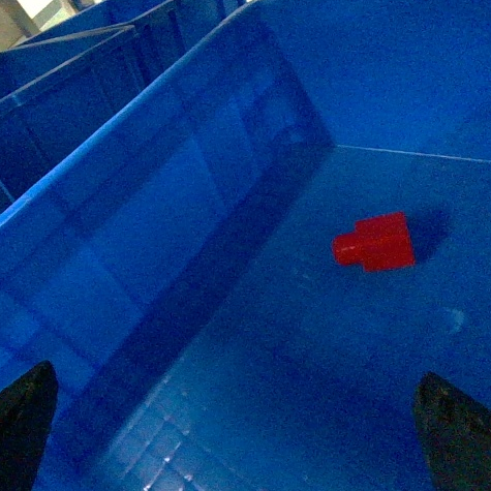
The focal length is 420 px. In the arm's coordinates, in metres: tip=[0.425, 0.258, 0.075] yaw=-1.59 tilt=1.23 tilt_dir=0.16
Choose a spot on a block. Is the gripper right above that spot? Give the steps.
Block: pixel (376, 243)
Spot straight below the gripper: (361, 477)
Offset right in the picture ~ 0.045 m
Offset up in the picture ~ 0.151 m
Picture right, in the arm's axes = (cos(yaw), sin(yaw)) = (cos(-1.59), sin(-1.59)) = (-0.019, -1.000)
Picture up, in the arm's axes = (-sin(yaw), cos(yaw)) = (1.000, -0.019)
Move = offset right * picture right + offset up * picture up = 0.045 * (-0.019, -1.000) + 0.151 * (1.000, -0.019) = (0.150, -0.048) m
Target = tip + move = (0.425, 0.258) + (0.150, -0.048) = (0.575, 0.210) m
Length of the move = sqrt(0.150**2 + (-0.048)**2) = 0.157 m
Lined up (within 0.02 m)? 0.157 >= 0.02, so no
